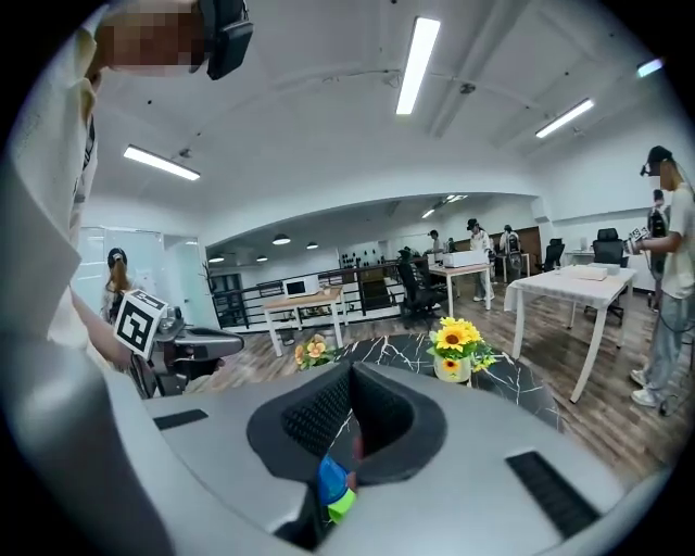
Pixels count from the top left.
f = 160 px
What's the distance from my viewpoint to the sunflower pot located at [457, 351] (m)?
Answer: 0.35 meters.
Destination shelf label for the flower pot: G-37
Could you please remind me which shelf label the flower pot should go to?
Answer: The flower pot should go to the shelf labelled G-37.
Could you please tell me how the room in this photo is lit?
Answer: The room is brightly lit by white ceiling lights, including long strip fixtures.
How far is it from the sunflower pot located at [457, 351] over to point [375, 316] (m)?
Answer: 2.75 meters.
what depth is point [425, 154] at
Report lengths in m.
Answer: 2.63 meters.
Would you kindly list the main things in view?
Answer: Gripper, potted flowers, tables, office chairs, people, ceiling lights
Could you check if point [380, 162] is closer to the camera than 1 meter?
Answer: No.
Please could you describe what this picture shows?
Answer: A wide fisheye view past a grey gripper shows a bright, open workspace with several people standing near tables, and yellow flowers on a dark marbled tabletop in front.
